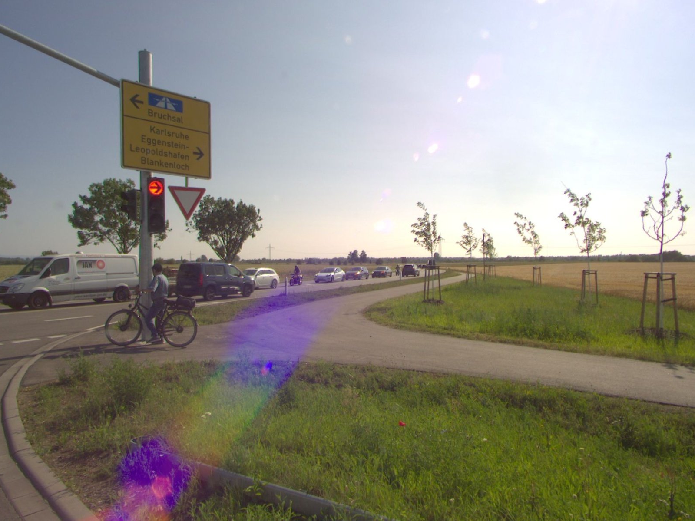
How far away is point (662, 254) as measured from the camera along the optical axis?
12.8 meters

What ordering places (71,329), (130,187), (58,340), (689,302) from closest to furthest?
(58,340)
(71,329)
(689,302)
(130,187)

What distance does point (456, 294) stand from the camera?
26.6 metres

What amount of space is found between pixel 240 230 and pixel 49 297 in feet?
104

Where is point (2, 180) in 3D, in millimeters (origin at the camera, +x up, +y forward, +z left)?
(5209, 27730, 23461)

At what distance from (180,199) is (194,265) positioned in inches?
417

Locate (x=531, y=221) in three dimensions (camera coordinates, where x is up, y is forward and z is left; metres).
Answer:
(3.09, 36.72, -15.27)

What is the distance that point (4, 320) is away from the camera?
41.4ft

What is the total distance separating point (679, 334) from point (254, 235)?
41413mm

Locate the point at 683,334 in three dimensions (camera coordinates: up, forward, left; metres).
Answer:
(-1.99, 12.31, -9.25)

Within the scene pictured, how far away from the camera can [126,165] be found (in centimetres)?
857

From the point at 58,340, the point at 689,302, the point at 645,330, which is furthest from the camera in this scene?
the point at 689,302

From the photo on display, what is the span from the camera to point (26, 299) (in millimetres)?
16313

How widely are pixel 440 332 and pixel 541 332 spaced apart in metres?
2.52

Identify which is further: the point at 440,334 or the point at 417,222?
the point at 417,222

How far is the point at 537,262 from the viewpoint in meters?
37.1

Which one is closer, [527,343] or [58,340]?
[58,340]

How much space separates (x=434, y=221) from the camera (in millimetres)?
21756

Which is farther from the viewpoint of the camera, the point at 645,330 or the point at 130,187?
the point at 130,187

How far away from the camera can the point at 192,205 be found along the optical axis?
9.58 meters

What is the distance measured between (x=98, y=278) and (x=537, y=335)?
59.2 feet

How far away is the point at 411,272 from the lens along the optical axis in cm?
5762

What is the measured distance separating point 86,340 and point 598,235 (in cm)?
2283
